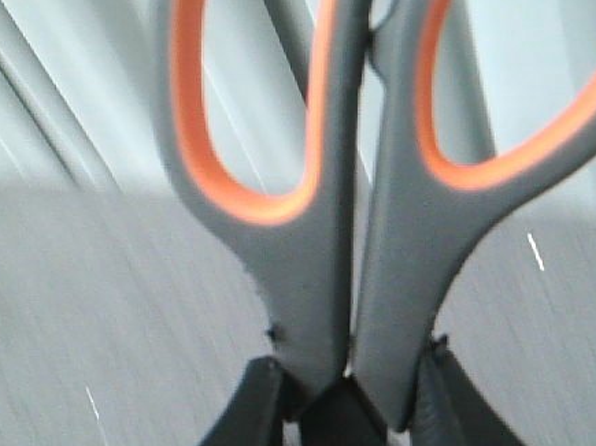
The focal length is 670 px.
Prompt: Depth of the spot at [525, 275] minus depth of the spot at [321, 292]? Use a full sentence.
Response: The spot at [525, 275] is more remote from the camera than the spot at [321, 292] by 356 mm.

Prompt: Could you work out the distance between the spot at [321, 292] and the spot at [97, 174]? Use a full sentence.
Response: Going straight from the spot at [321, 292] to the spot at [97, 174] covers 678 mm.

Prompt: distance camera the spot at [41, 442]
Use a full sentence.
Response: Seen from the camera, the spot at [41, 442] lies at a depth of 479 mm.

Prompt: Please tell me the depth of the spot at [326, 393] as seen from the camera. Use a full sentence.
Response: The spot at [326, 393] appears at a camera distance of 110 mm.

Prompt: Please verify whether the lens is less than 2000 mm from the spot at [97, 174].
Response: Yes

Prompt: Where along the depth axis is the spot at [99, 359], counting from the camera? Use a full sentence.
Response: The range from the camera to the spot at [99, 359] is 532 mm.

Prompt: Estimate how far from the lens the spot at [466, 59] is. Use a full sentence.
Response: The spot at [466, 59] is at a depth of 480 mm.

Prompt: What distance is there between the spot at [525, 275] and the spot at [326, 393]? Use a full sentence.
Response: The vector from the spot at [525, 275] to the spot at [326, 393] has a length of 381 mm.

